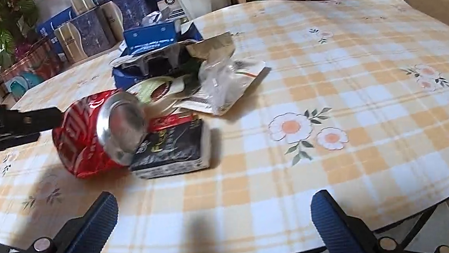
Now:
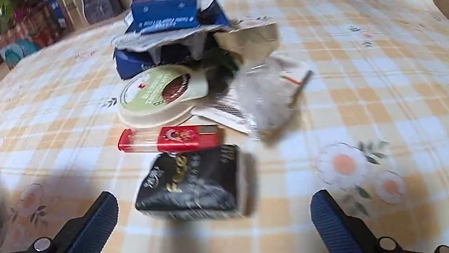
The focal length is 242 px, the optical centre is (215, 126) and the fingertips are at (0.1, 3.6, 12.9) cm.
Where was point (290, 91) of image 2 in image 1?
[248, 82]
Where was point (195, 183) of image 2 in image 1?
[171, 143]
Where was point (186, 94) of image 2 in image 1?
[168, 93]
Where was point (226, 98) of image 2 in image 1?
[198, 93]
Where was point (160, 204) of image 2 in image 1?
[147, 163]
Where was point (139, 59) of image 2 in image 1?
[132, 74]
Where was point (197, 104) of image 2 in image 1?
[177, 101]
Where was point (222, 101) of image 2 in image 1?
[195, 96]
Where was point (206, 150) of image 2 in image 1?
[180, 123]
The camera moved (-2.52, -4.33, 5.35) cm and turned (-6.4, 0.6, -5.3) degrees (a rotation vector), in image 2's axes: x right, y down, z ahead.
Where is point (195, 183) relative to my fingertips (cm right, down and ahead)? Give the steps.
Match in image 1: (171, 143)
Lens distortion: small
Without the rotation = (171, 143) rotated by (6.4, -0.6, 5.3) degrees = (168, 112)
Shift in y = 112 - 183 = -71 px
Pixels from centre = 112 - 126 = -14 px
Depth = (focal length * move down - pixels from centre * move ahead) / shift = (242 * (-4.33) - (-14) * 5.35) / (-71) = (-1047.86 - (-74.9)) / (-71) = -972.96 / (-71) = 13.7 cm
Right of the camera = (x - centre x) * depth / focal length = (195 - 215) * 13.7 / 242 = -1.1 cm
Down from the camera = (y - centre y) * depth / focal length = (183 - 126) * 13.7 / 242 = 3.2 cm
Offset = (right, down, depth) - fingertips = (-1.1, 3.2, 13.7) - (0.1, 3.6, 12.9) = (-1.2, -0.4, 0.8) cm
Would the fingertips close on that exact spot? maybe
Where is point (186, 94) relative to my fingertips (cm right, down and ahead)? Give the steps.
Match in image 1: (168, 93)
Lens distortion: small
Without the rotation = (168, 93) rotated by (6.4, -0.6, 5.3) degrees = (169, 60)
Shift in y = 60 - 94 = -34 px
Pixels from centre = 60 - 126 = -66 px
Depth = (focal length * move down - pixels from centre * move ahead) / shift = (242 * (-4.33) - (-66) * 5.35) / (-34) = (-1047.86 - (-353.1)) / (-34) = -694.76 / (-34) = 20.4 cm
Right of the camera = (x - centre x) * depth / focal length = (186 - 215) * 20.4 / 242 = -2.4 cm
Down from the camera = (y - centre y) * depth / focal length = (94 - 126) * 20.4 / 242 = -2.7 cm
Offset = (right, down, depth) - fingertips = (-2.4, -2.7, 20.4) - (0.1, 3.6, 12.9) = (-2.5, -6.3, 7.5) cm
Would the fingertips close on that exact spot? no
